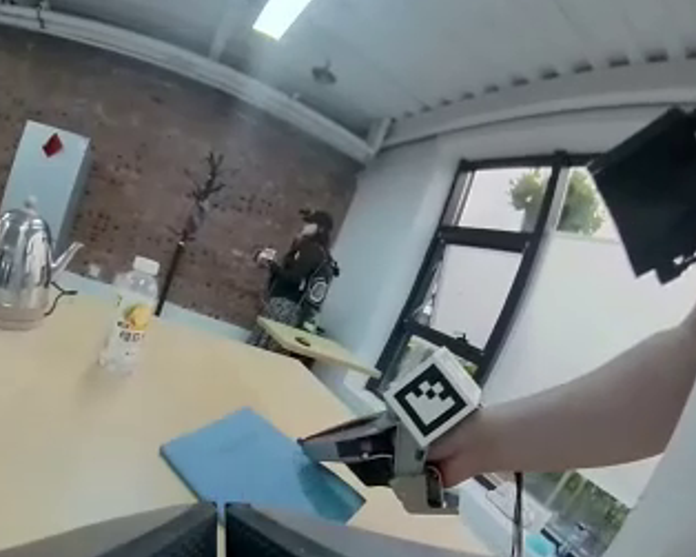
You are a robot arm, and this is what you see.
(1) Is point (362,154) nearer to the camera than the blue notebook at (238,453), or the other way round?
Solution: blue notebook at (238,453)
(2) what is distance of point (335,185) to the camera
In meters, please. Number only.
Solution: 3.79
(3) Need the closer of point (176,118) and point (304,96) to the camera.
Solution: point (176,118)
